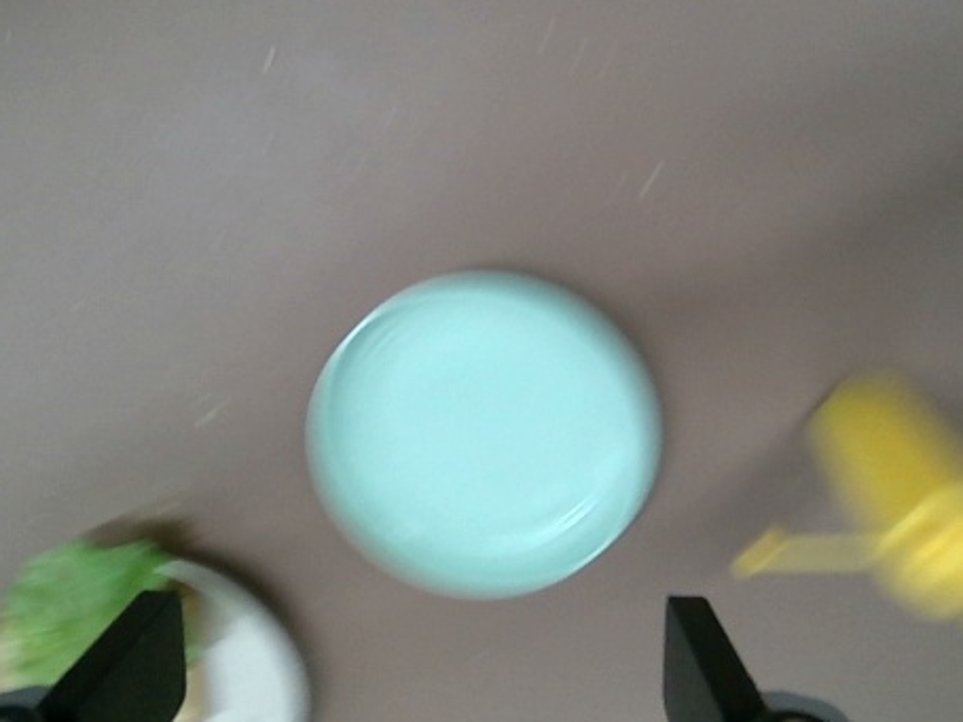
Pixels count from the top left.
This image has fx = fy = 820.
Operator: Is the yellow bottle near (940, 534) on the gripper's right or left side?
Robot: right
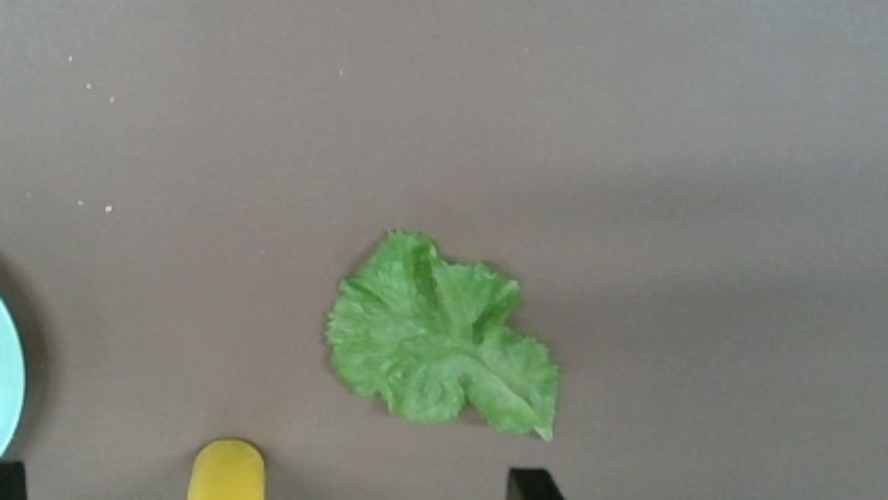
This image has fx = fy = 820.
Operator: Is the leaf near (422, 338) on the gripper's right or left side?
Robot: right
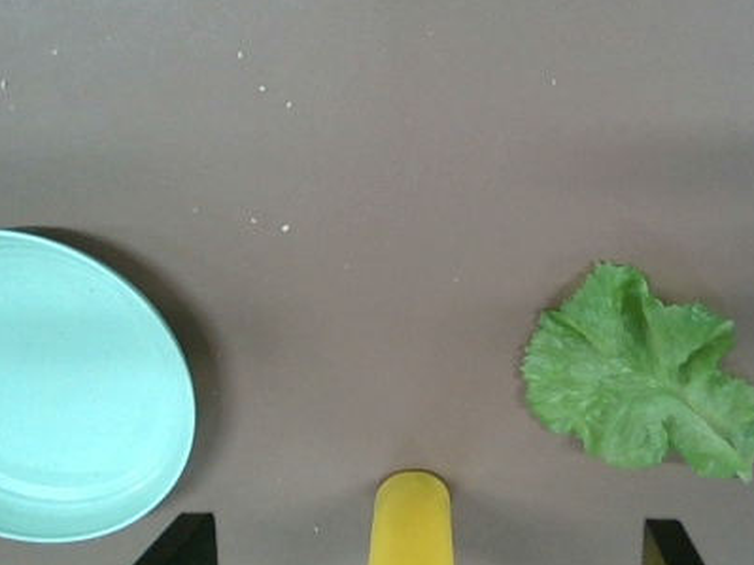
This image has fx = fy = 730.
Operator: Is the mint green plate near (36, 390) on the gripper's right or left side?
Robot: left
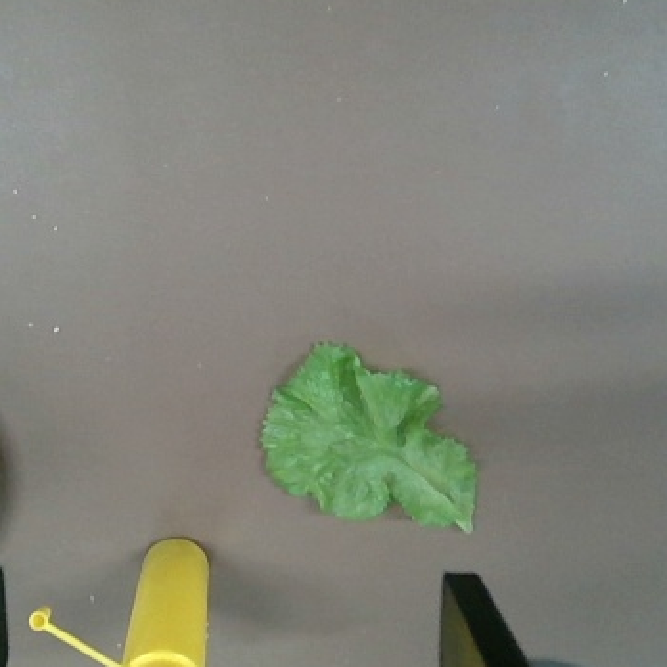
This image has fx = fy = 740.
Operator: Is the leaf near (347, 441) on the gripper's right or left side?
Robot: right
